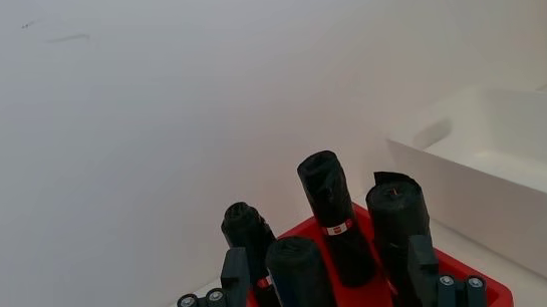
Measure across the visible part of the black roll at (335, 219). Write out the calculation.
Real span ≈ 3.7 cm
Endpoints: (320, 226), (353, 213)
Span in the image = √((353 − 320)² + (226 − 213)²) = 35 px
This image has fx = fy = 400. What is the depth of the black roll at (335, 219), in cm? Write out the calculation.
Depth = focal length × real span ÷ span in the image = 400 × 3.7 ÷ 35 = 42.3 cm
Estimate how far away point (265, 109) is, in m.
0.536
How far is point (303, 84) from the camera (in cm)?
55.6
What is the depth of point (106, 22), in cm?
42.9
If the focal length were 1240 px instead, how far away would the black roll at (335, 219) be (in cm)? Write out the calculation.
Depth = focal length × real span ÷ span in the image = 1240 × 3.7 ÷ 35 = 131.1 cm
